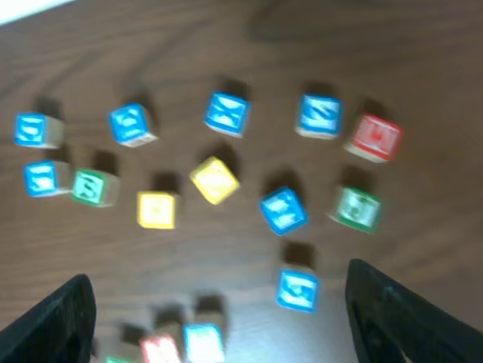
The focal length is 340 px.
**Which way in the image would the blue-framed cube near x=130, y=120 need to slide to cover the block near x=214, y=179, right or left?
Options: left | right**
right

**Imagine a barrier running down the right edge of the frame. Which would be nearer to it sideways, the blue-framed cube near x=130, y=120 or the block near x=214, y=179?
Options: the block | the blue-framed cube**
the block

